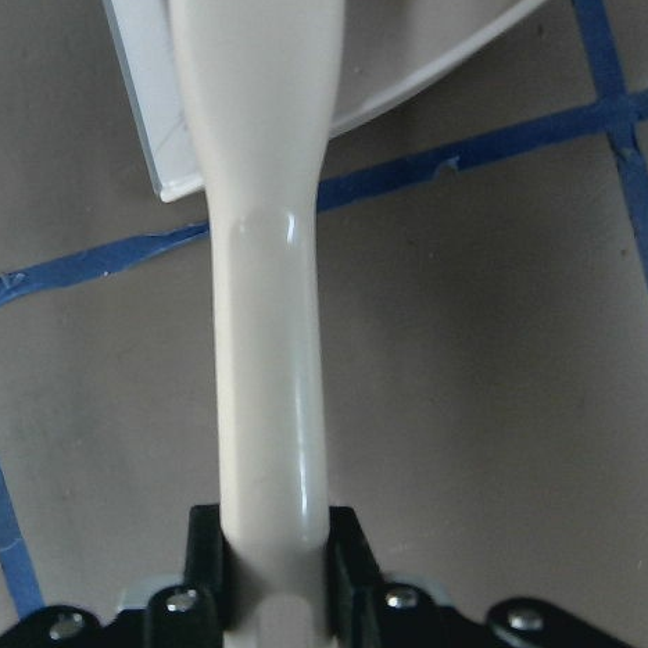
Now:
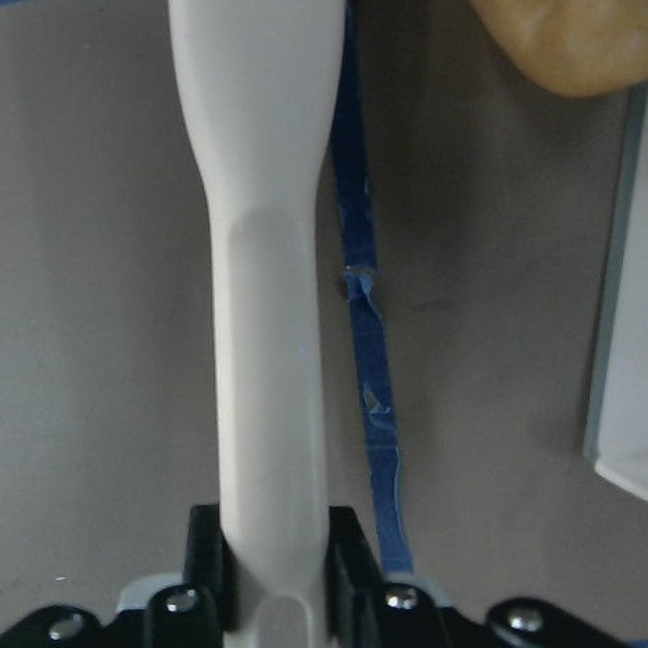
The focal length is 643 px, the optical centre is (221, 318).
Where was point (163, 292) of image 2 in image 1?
out of view
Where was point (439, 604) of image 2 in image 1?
on the gripper
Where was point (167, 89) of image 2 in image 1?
out of view
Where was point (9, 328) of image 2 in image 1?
out of view
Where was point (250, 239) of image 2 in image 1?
moved
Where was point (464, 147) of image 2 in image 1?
out of view
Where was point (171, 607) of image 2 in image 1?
on the gripper
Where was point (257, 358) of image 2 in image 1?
moved
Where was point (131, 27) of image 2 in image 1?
out of view
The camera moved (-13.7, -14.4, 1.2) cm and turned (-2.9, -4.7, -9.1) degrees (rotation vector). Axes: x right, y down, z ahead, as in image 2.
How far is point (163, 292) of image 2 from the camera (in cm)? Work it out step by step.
Match in image 1: out of view, so can't triangulate
Depth by eye ≈ 21.0 cm
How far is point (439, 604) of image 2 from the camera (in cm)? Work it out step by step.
Match in image 1: it moves with the camera, so can't triangulate
Depth by eye ≈ 11.3 cm
